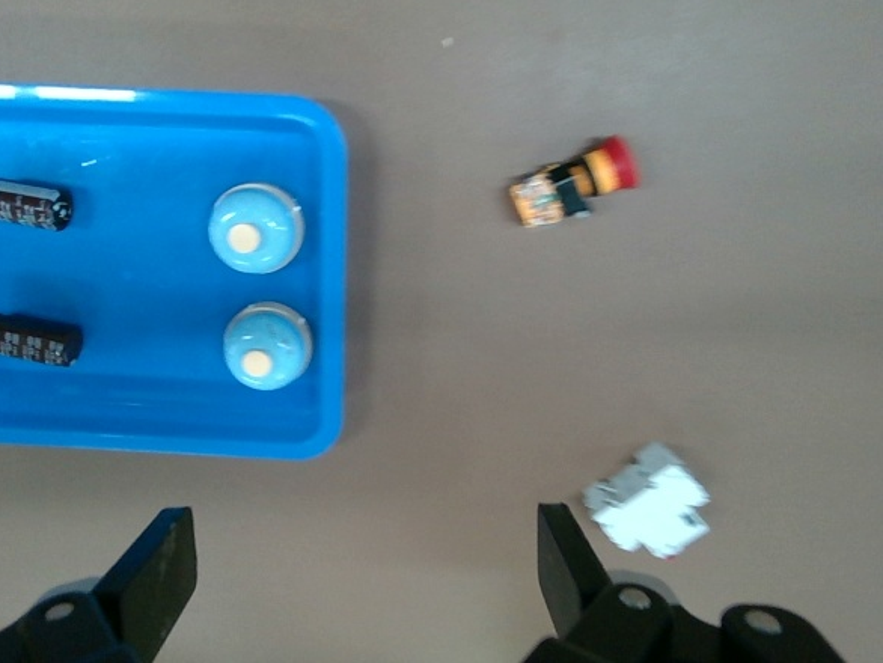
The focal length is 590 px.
A card covers exactly one half of the image, left or right. Which half must it be if the capacitors near column 27, row 207 is hidden?
Answer:
left
So that the arms' paths don't cross, which object should the left-hand arm in the image handle, the capacitors near column 27, row 207 or the bells near column 255, row 228?
Answer:
the capacitors
Should someone who says the red-capped push button near column 574, row 187 appears left of the gripper in the wrist camera view be corrected?
Answer:
yes
Cropping steadily from the left border, which object starts losing pixels first: the red-capped push button near column 574, row 187 or the bells near column 255, row 228?
Answer:
the bells
